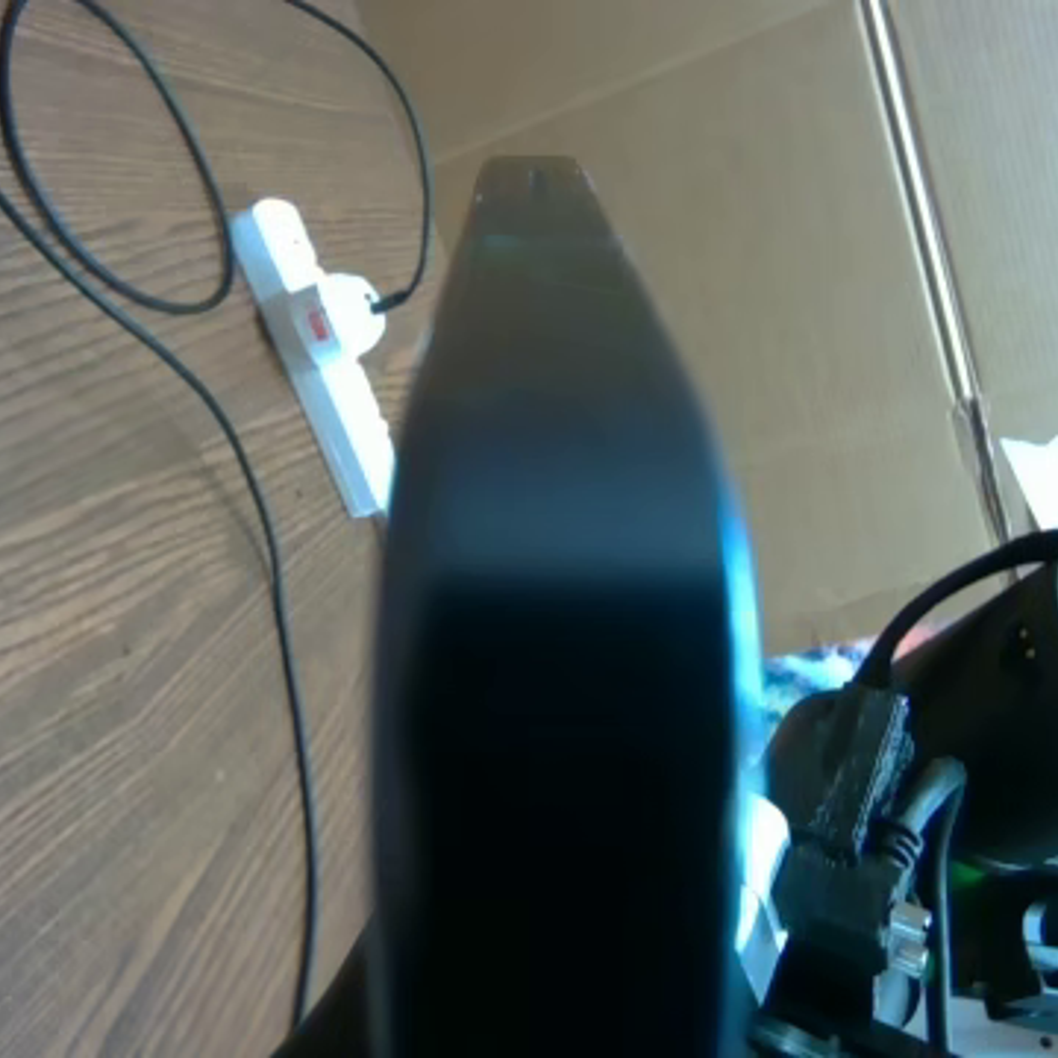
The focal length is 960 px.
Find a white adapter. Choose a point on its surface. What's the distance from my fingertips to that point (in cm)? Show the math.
Where the fingertips would meet: at (521, 870), depth ~ 9.5 cm
White adapter: at (315, 307), depth ~ 56.7 cm
Ahead = object depth - fingertip depth = 56.7 - 9.5 = 47.2 cm
Right of the fingertips ~ -12.7 cm
Down from the fingertips ~ -16.7 cm
Straight-line distance = sqrt(ahead**2 + right**2 + down**2) = sqrt(47.2**2 + (-12.7)**2 + (-16.7)**2) = 51.7 cm
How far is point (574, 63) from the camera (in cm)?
88.7
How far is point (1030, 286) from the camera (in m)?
0.878
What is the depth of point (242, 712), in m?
0.471
